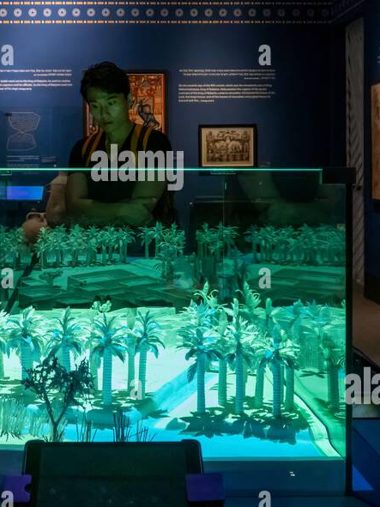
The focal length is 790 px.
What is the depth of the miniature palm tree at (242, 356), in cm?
191.4
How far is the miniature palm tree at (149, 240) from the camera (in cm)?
192.0
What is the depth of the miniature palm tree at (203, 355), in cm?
190.1
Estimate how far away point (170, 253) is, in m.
1.918
